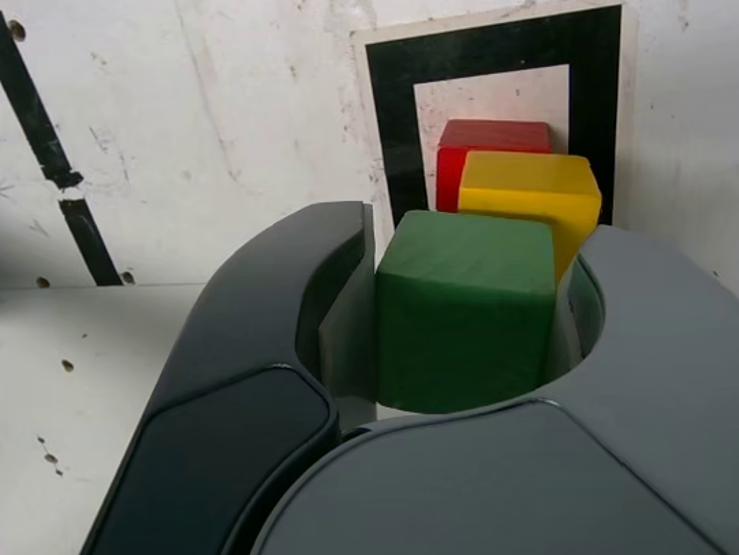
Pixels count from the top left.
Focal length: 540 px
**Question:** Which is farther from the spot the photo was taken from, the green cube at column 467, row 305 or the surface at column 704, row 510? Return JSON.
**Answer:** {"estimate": "green cube at column 467, row 305"}

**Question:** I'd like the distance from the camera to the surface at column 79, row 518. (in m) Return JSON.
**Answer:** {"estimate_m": 0.460}

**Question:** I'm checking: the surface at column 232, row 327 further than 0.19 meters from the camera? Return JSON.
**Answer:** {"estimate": false}

